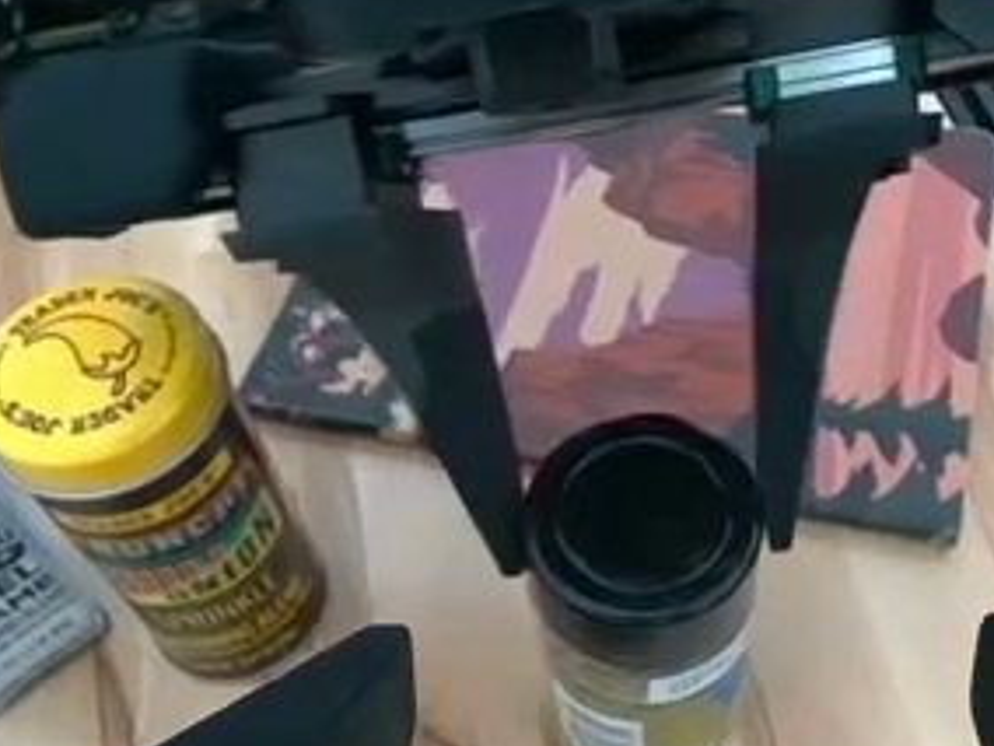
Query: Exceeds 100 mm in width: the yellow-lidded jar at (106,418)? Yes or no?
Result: No
